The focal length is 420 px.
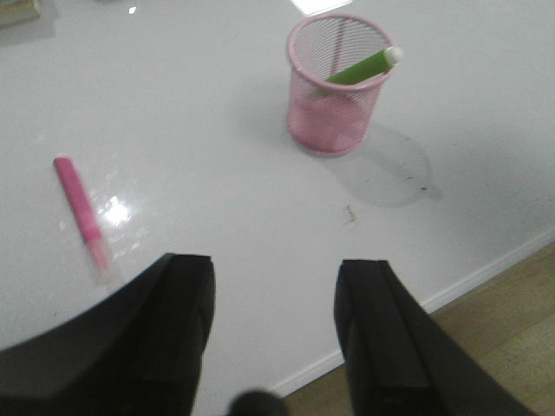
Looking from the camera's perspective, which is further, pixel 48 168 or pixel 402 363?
pixel 48 168

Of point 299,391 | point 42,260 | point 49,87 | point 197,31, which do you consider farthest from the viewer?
point 197,31

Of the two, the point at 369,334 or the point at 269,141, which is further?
the point at 269,141

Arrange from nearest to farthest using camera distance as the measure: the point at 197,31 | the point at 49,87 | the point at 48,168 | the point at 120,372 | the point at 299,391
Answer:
the point at 120,372
the point at 299,391
the point at 48,168
the point at 49,87
the point at 197,31

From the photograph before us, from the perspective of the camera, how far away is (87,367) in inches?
2.59

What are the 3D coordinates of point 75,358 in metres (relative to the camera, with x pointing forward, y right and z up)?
(0.068, -0.032, -0.027)

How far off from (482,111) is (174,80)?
0.32m

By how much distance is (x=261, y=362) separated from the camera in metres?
0.32

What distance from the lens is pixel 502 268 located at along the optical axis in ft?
1.18

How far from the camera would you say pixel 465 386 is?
0.228 ft

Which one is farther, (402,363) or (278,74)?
(278,74)

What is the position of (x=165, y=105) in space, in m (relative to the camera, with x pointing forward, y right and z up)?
(0.437, -0.116, 0.086)

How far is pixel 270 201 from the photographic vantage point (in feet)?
1.27

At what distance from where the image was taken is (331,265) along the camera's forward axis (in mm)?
357

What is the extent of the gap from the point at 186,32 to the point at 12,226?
274mm

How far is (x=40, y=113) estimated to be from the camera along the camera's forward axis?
0.43 m

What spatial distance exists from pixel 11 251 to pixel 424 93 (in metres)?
0.42

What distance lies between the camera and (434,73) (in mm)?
468

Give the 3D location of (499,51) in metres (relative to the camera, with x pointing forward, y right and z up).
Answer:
(0.487, 0.251, 0.156)

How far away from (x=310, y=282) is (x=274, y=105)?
0.19m

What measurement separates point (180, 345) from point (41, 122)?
41.3cm

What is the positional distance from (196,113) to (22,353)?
1.250 ft

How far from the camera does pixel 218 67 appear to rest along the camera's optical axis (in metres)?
0.47
